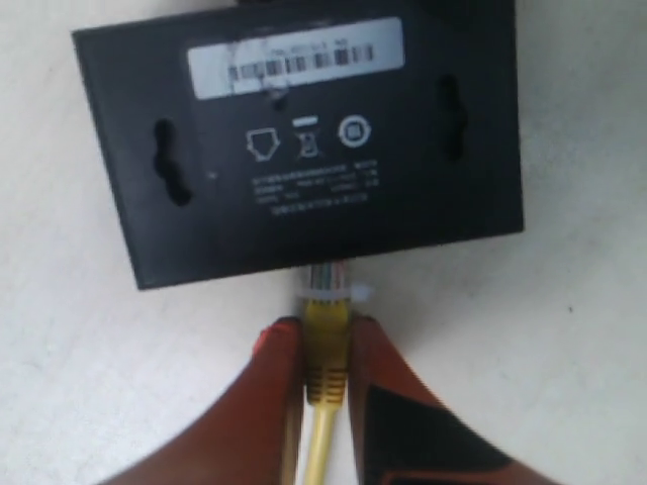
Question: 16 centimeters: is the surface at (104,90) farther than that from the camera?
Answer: Nope

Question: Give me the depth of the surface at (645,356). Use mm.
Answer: 128 millimeters

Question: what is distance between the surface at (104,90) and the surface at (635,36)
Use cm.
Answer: 12.2 centimeters

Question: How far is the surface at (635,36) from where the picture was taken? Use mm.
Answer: 122 millimeters

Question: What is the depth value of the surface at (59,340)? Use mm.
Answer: 129 millimeters

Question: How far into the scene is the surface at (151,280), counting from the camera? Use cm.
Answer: 9.5 centimeters

